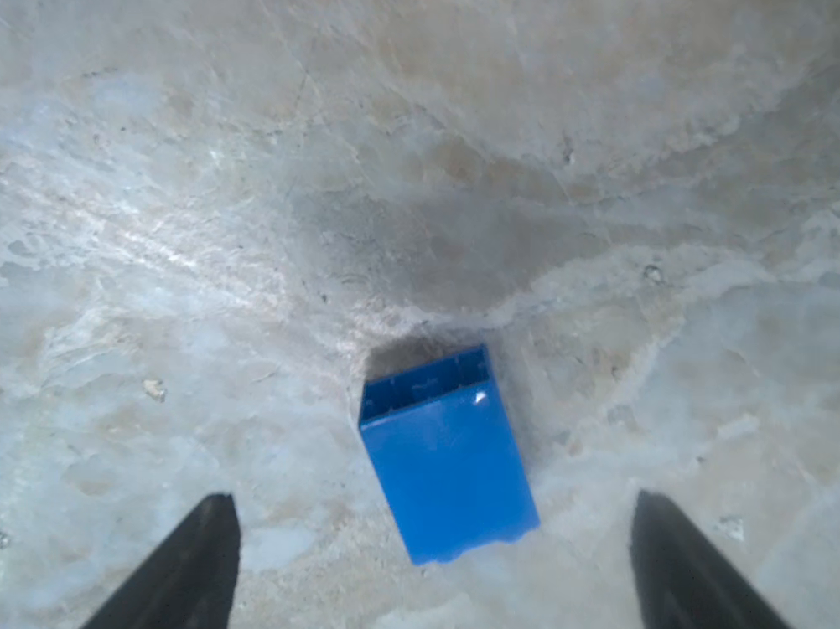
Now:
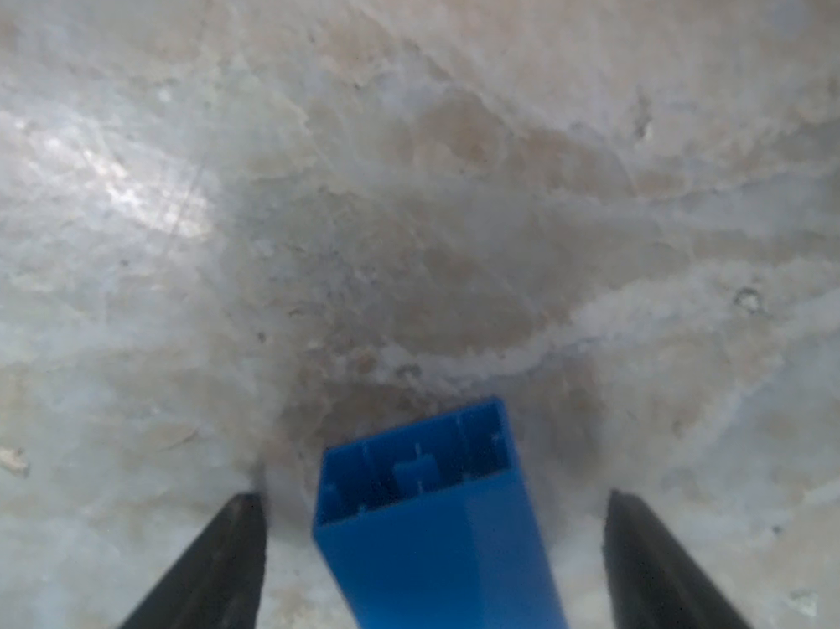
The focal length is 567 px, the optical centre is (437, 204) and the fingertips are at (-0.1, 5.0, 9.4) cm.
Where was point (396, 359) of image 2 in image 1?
[414, 316]
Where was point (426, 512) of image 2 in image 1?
[434, 414]
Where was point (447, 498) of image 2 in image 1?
[447, 402]
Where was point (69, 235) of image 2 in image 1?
[208, 229]
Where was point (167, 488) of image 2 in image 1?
[255, 413]
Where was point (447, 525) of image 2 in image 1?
[449, 425]
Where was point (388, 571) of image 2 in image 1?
[409, 461]
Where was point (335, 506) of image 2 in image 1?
[371, 410]
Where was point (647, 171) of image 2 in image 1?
[573, 184]
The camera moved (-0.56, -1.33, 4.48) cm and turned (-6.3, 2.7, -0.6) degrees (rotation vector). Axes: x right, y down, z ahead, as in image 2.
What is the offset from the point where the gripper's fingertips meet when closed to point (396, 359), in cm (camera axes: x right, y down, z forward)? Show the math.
Same point in image 1: (414, 316)
Lens distortion: small
Without the rotation = (414, 316) rotated by (6.3, -2.7, 0.6) degrees = (387, 252)
Parallax in y = 252 - 359 = -107 px
Pixels from centre = 252 - 204 = 48 px
Depth = (focal length * move down - pixels from centre * move ahead) / parallax = (567 * (-1.33) - 48 * 4.48) / (-107) = (-754.11 - 215.04) / (-107) = -969.15 / (-107) = 9.1 cm
Right of the camera: about -0.6 cm
Down from the camera: about 2.3 cm
Offset = (right, down, depth) - fingertips = (-0.6, 2.3, 9.1) - (-0.1, 5.0, 9.4) = (-0.5, -2.7, -0.3) cm
Is that point where the fingertips would close? no
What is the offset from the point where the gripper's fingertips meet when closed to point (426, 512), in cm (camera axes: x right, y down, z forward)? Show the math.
Same point in image 1: (434, 414)
Lens distortion: small
Without the rotation = (434, 414) rotated by (6.3, -2.7, 0.6) degrees = (406, 346)
Parallax in y = 346 - 512 = -166 px
Pixels from centre = 346 - 204 = 142 px
Depth = (focal length * move down - pixels from centre * move ahead) / parallax = (567 * (-1.33) - 142 * 4.48) / (-166) = (-754.11 - 636.16) / (-166) = -1390.27 / (-166) = 8.4 cm
Right of the camera: about -0.1 cm
Down from the camera: about 4.3 cm
Offset = (right, down, depth) - fingertips = (-0.1, 4.3, 8.4) - (-0.1, 5.0, 9.4) = (0.0, -0.7, -1.0) cm
Is that point where the fingertips would close? maybe
